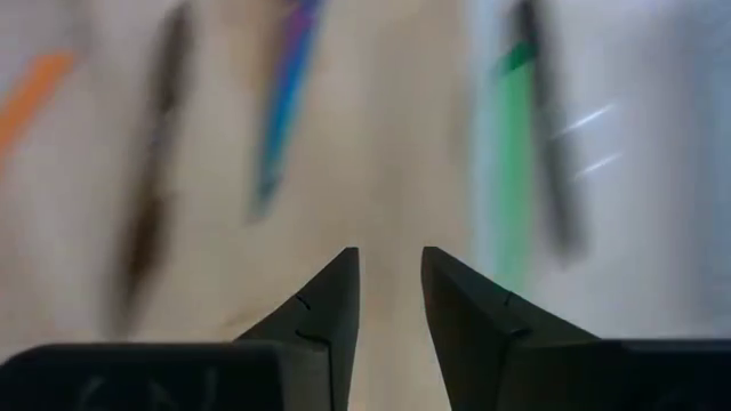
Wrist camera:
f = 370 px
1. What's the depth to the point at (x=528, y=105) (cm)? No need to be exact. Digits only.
19
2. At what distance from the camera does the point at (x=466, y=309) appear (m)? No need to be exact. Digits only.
0.07
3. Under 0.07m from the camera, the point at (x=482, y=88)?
No.
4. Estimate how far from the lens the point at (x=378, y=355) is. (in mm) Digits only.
169
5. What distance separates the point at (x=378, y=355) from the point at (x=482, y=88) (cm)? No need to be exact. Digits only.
14
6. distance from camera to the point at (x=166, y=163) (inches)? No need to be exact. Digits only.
6
